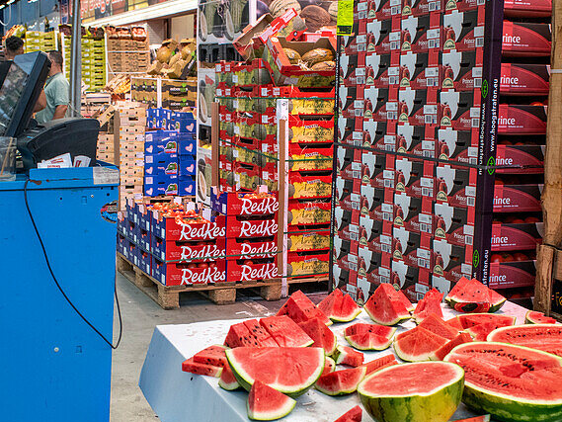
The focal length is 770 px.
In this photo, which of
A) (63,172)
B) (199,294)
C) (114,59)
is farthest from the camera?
(114,59)

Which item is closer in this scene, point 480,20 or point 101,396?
point 101,396

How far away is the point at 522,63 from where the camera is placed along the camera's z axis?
4345 millimetres

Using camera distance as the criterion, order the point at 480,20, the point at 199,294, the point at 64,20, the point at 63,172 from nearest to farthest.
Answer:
the point at 63,172 < the point at 480,20 < the point at 199,294 < the point at 64,20

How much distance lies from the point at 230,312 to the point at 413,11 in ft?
9.57

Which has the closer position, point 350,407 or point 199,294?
point 350,407

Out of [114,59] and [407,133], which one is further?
[114,59]

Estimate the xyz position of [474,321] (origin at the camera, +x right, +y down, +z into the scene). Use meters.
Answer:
(0.73, 0.42, 2.93)

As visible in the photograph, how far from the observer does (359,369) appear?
2.41 m

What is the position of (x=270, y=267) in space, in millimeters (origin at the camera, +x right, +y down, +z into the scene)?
(-100, 505, 6887)

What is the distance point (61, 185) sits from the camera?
252 centimetres

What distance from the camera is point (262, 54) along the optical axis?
7.19m

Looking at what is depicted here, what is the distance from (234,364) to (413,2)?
304 cm

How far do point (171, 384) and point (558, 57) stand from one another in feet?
6.98

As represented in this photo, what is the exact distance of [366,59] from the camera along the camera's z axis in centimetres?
519

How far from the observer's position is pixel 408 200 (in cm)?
477

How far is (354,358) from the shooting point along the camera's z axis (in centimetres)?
252

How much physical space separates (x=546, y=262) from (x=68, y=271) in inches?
81.3

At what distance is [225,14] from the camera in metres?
8.43

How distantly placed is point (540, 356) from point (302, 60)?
197 inches

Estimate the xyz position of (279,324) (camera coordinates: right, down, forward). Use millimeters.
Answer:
(-8, 400, 2701)

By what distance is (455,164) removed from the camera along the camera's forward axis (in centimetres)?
435

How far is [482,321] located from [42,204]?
5.40 feet
